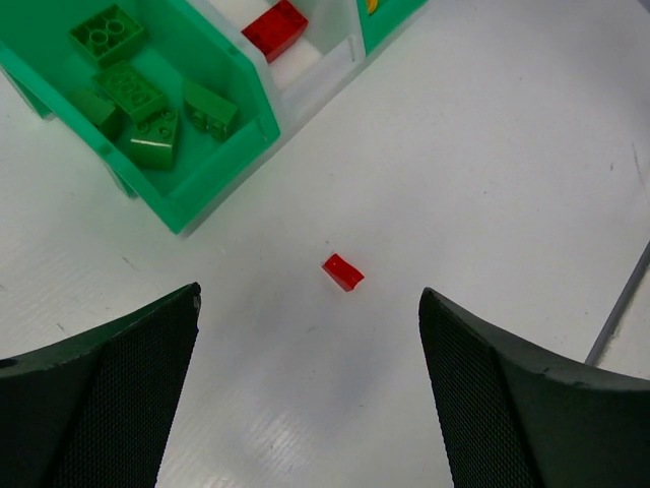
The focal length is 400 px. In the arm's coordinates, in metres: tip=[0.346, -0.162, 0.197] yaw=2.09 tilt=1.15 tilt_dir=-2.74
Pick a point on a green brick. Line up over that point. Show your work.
Green brick: at (120, 81)
Where the gripper would land: (257, 323)
Error right in the picture ≈ -0.123 m
Error up in the picture ≈ 0.184 m
Picture right, in the arm's axes = (cos(yaw), sin(yaw)) = (cos(2.09), sin(2.09)) = (-0.496, 0.868)
Picture up, in the arm's axes = (-sin(yaw), cos(yaw)) = (-0.868, -0.496)
Move = error right × picture right + error up × picture up = -0.123 × (-0.496, 0.868) + 0.184 × (-0.868, -0.496) = (-0.099, -0.198) m
Goal = tip + move = (0.346, -0.162) + (-0.099, -0.198) = (0.247, -0.360) m
Length of the move = √((-0.099)² + (-0.198)²) = 0.221 m
Lined up before moving (within 0.02 m)? 0.221 ≥ 0.02, so no
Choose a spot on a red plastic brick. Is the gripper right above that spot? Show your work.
Red plastic brick: at (341, 271)
Where the gripper would land: (257, 323)
Error right in the picture ≈ 0.067 m
Error up in the picture ≈ 0.045 m
Picture right, in the arm's axes = (cos(yaw), sin(yaw)) = (cos(2.09), sin(2.09)) = (-0.496, 0.868)
Picture up, in the arm's axes = (-sin(yaw), cos(yaw)) = (-0.868, -0.496)
Move = error right × picture right + error up × picture up = 0.067 × (-0.496, 0.868) + 0.045 × (-0.868, -0.496) = (-0.072, 0.036) m
Goal = tip + move = (0.346, -0.162) + (-0.072, 0.036) = (0.274, -0.126) m
Length of the move = √((-0.072)² + 0.036²) = 0.080 m
Lined up (within 0.02 m)? 0.080 ≥ 0.02, so no
